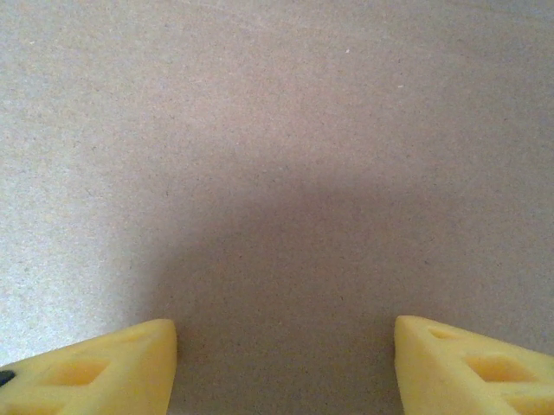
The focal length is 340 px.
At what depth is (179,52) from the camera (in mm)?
106

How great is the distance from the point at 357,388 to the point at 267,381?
2.5cm

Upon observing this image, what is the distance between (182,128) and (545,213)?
0.109 metres

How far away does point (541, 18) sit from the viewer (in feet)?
0.341

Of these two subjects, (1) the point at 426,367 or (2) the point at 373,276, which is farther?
(2) the point at 373,276

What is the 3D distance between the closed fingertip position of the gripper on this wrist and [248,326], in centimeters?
1.0

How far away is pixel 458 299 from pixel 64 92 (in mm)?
133

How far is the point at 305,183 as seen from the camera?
0.100 m

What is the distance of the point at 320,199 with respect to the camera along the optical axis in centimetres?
9.9

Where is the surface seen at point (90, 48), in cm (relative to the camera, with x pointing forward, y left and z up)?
(10.7, 5.9, 5.1)

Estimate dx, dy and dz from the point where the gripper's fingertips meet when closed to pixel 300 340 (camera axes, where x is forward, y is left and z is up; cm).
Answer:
(0.2, -0.5, -0.2)

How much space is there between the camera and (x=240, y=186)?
0.101m

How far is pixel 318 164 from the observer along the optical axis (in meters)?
0.101

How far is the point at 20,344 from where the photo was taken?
0.097 m

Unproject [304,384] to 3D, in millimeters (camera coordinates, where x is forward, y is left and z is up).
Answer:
(94, -8, -48)

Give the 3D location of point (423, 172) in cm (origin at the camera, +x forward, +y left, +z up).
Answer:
(10.0, -4.3, 1.1)

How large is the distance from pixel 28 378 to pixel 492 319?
110 millimetres

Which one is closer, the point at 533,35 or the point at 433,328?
the point at 433,328

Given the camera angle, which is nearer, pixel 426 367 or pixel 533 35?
pixel 426 367

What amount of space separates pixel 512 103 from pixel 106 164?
0.123 m

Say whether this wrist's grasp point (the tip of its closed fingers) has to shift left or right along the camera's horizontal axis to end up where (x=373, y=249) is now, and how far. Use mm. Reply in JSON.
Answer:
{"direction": "right", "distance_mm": 25}

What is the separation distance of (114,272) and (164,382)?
0.034 metres

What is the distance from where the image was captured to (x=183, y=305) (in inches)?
3.82

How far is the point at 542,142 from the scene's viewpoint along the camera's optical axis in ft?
0.327
